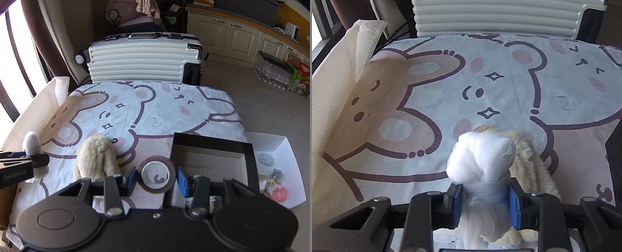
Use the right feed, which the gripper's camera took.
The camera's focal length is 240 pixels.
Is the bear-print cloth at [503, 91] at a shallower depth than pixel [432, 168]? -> No
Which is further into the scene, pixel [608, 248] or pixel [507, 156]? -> pixel [507, 156]
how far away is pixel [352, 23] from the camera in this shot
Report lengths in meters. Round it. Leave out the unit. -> 0.52
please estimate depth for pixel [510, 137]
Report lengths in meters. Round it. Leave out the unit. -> 0.31
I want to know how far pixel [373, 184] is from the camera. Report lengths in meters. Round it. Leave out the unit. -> 0.35
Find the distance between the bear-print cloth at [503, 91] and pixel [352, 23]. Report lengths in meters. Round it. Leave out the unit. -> 0.41
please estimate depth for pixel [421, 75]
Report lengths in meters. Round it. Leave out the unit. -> 0.50
